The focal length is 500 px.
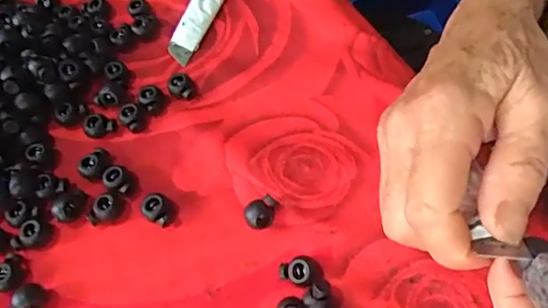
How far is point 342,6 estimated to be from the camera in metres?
0.340

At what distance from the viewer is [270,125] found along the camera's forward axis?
30.0cm

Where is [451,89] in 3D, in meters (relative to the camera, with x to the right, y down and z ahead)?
(0.068, -0.025, 0.188)

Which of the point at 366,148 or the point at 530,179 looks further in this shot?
the point at 366,148

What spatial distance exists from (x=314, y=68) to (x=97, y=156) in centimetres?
14.1

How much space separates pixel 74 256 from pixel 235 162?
0.099 metres

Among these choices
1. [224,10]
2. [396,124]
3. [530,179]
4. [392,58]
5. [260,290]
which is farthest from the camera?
[224,10]

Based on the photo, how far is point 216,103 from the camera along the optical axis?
31.3cm

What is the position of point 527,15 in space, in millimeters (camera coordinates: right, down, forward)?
(112, -61, 213)

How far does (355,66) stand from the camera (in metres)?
0.308

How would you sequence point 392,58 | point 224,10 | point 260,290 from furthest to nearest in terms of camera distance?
point 224,10 > point 392,58 > point 260,290

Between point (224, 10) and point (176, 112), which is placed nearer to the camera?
point (176, 112)

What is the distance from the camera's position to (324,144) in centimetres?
28.8

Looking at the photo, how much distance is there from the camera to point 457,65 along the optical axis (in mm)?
197

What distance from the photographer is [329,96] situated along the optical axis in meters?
0.302

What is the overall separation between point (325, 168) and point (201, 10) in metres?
0.148

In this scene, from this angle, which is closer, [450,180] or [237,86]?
[450,180]

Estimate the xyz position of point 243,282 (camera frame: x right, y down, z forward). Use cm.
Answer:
(-1.5, 6.7, 26.6)

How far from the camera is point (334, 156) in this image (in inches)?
11.05

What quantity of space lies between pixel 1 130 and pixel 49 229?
67mm

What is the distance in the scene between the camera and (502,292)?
18.9 cm

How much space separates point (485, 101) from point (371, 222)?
100mm

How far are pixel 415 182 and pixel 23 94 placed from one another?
0.774ft
